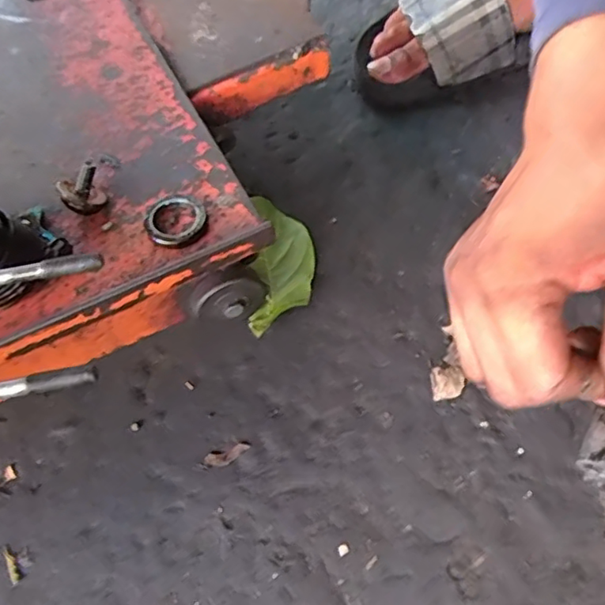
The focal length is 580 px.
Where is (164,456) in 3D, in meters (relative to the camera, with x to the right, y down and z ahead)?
(-0.091, 0.102, 0.379)

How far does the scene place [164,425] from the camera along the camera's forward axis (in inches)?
15.34

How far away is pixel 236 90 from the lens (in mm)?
322

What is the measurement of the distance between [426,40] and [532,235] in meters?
0.345

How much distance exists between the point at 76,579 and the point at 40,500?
0.057m

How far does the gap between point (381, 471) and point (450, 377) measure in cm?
7.8

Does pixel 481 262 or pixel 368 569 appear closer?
pixel 481 262

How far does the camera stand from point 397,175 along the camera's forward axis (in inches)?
19.10

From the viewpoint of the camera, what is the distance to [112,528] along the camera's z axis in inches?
14.13

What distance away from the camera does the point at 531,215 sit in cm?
21.4

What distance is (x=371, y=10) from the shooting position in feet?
1.939

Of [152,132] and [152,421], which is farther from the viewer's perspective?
[152,421]

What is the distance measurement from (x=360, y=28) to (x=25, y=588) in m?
0.552

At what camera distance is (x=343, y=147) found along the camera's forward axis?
0.505m

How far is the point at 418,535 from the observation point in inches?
13.31

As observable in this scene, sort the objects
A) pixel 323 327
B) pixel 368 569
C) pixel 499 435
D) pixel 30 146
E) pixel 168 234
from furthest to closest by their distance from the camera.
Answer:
pixel 323 327 → pixel 499 435 → pixel 368 569 → pixel 30 146 → pixel 168 234

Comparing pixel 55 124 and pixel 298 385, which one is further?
pixel 298 385

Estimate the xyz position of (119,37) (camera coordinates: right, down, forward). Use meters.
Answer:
(-0.104, -0.150, 0.333)

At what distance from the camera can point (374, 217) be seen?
464 mm

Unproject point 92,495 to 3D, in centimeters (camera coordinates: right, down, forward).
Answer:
(-13.5, 12.4, 37.0)

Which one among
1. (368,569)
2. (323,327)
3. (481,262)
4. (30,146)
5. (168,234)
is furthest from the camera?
(323,327)

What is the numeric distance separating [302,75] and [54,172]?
148 millimetres

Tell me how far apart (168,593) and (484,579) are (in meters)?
0.184
